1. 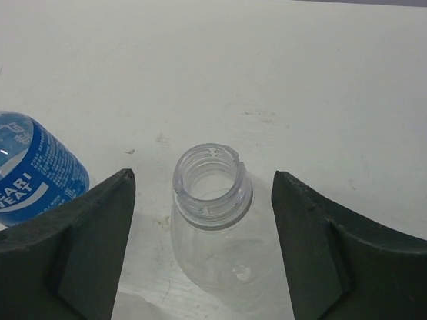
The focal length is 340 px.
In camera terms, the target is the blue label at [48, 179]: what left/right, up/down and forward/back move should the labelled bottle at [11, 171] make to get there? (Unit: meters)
Right 0.010 meters, down 0.007 meters, forward 0.021 meters
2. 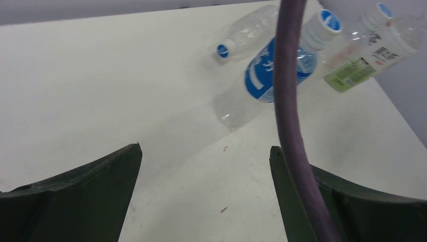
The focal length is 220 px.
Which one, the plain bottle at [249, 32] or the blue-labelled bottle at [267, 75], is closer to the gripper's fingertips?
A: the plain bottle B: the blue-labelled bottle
B
